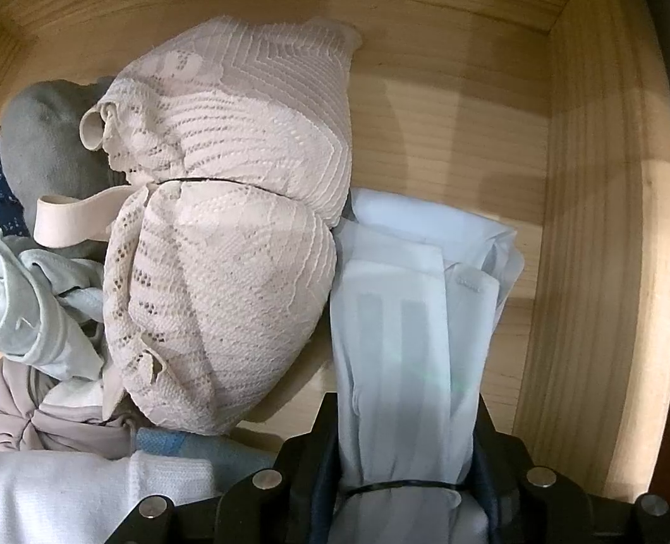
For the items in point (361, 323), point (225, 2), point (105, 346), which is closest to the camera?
point (361, 323)

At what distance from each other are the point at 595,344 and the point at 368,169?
105 mm

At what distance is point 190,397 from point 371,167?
10.7cm

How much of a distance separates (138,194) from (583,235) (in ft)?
0.450

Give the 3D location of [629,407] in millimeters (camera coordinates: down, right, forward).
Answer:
(32, 69, 69)

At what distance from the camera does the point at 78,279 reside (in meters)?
0.119

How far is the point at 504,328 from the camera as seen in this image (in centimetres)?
14.0

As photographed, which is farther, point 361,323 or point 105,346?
point 105,346

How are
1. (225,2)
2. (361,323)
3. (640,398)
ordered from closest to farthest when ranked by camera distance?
(640,398) → (361,323) → (225,2)

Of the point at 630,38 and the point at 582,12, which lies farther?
the point at 582,12

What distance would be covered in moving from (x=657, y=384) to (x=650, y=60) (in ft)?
0.318

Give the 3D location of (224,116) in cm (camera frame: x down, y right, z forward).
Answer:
(-4.3, -3.2, 9.9)

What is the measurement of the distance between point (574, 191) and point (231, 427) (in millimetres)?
145

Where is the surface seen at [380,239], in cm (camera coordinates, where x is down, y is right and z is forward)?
(-0.9, 1.3, 11.3)

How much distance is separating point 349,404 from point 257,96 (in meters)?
0.087

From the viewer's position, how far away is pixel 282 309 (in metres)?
0.103

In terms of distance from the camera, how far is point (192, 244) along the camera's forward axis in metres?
0.093

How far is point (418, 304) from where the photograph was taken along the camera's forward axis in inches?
3.90

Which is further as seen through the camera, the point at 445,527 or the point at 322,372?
the point at 322,372

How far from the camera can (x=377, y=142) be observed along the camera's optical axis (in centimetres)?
15.3

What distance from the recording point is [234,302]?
9.6 cm

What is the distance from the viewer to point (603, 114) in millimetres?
100

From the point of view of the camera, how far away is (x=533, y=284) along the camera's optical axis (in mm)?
142
